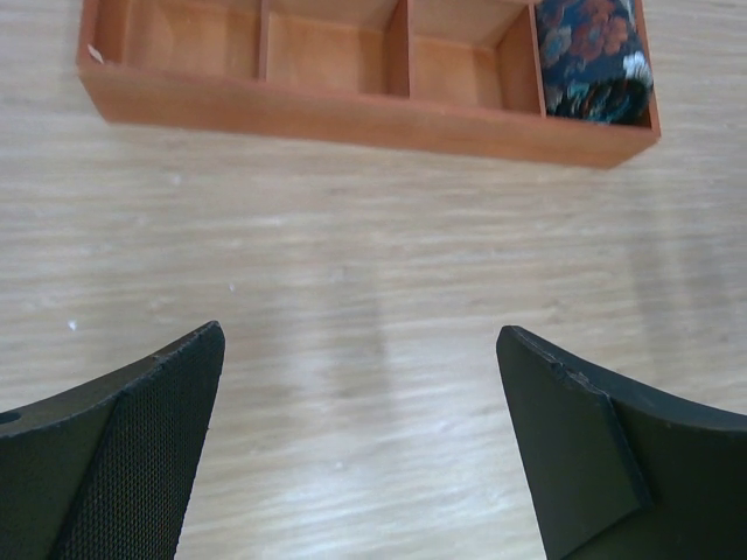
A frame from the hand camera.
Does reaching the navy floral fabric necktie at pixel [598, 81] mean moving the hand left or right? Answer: Right
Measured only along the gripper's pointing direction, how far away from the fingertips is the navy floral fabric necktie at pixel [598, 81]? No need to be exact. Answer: 18 cm
